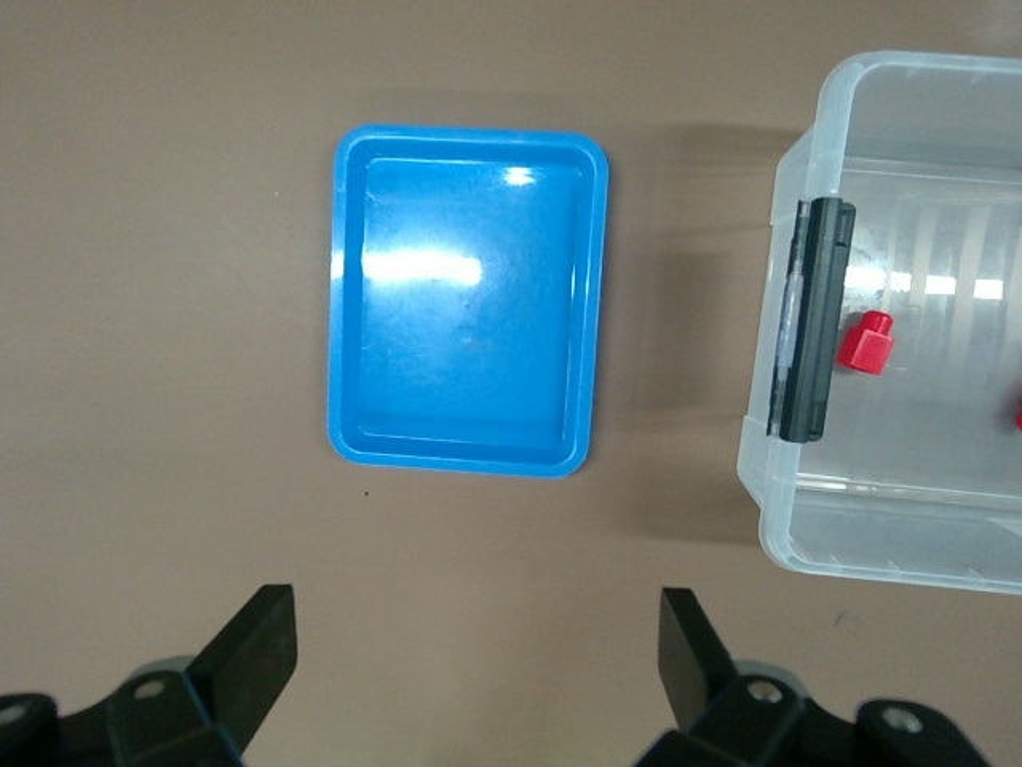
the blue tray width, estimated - 26.3 centimeters
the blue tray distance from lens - 62.6 centimeters
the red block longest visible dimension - 6.0 centimeters
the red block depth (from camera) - 57.8 centimeters
